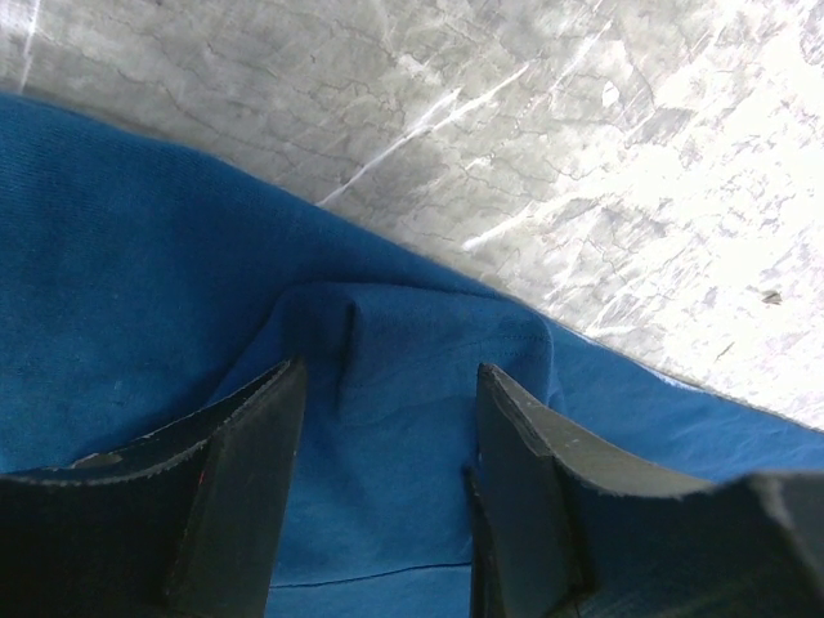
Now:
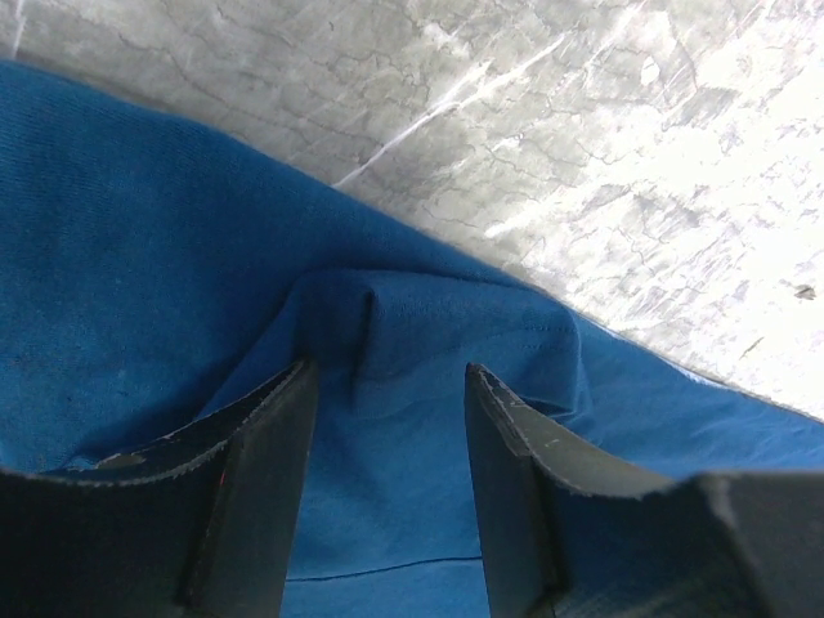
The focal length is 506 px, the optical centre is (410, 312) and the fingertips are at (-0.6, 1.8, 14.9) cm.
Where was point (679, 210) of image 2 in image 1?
[645, 221]
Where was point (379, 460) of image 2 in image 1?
[366, 466]
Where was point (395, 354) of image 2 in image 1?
[378, 362]
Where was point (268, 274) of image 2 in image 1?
[257, 288]
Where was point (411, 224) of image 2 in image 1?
[391, 239]
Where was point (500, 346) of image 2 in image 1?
[478, 354]
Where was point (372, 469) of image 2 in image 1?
[360, 475]
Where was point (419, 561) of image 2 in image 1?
[408, 568]
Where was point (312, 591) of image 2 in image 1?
[302, 597]
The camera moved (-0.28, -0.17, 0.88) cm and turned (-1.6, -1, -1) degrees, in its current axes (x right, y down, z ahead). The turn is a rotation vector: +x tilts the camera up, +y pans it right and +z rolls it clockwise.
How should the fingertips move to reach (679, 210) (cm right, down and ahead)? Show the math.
In image 1: (645, 221)
Lens distortion: small
With the camera's turn undone = (645, 221) rotated by (1.6, 1, 1) degrees = (659, 210)
Disparity in x = 659 - 679 = -20 px
Pixels from centre = 659 - 410 = 249 px
Depth = (focal length · move right - pixels from centre · move ahead) / disparity = (506 · (-0.28) - 249 · 0.88) / (-20) = (-141.68 - 219.12) / (-20) = -360.8 / (-20) = 18.0 cm
Right of the camera = (x - centre x) · depth / focal length = (679 - 410) · 18.0 / 506 = 9.6 cm
Down from the camera = (y - centre y) · depth / focal length = (210 - 312) · 18.0 / 506 = -3.6 cm
From the fingertips = (right, down, depth) - fingertips = (9.6, -3.6, 18.0) - (-0.6, 1.8, 14.9) = (10.2, -5.4, 3.1) cm
Is that point where the fingertips would close? no
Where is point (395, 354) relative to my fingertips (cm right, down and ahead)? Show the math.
In image 1: (378, 362)
Lens distortion: small
With the camera's turn undone = (378, 362) rotated by (1.6, 1, 1) degrees = (386, 347)
Disparity in x = 386 - 395 = -9 px, too small to triangulate
Depth ≈ 15.6 cm
Right of the camera = (x - centre x) · depth / focal length = (395 - 410) · 15.6 / 506 = -0.5 cm
Down from the camera = (y - centre y) · depth / focal length = (354 - 312) · 15.6 / 506 = 1.3 cm
From the fingertips = (right, down, depth) - fingertips = (-0.5, 1.3, 15.6) - (-0.6, 1.8, 14.9) = (0.1, -0.5, 0.7) cm
Is that point where the fingertips would close? maybe
